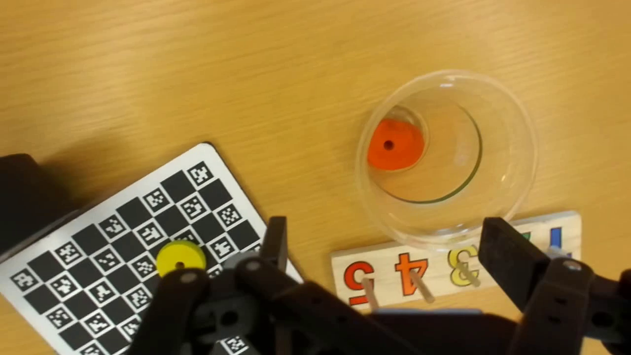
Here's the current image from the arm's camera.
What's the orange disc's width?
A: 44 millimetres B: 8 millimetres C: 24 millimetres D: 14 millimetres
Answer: A: 44 millimetres
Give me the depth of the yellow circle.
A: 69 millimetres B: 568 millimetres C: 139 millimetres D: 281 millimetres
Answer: D: 281 millimetres
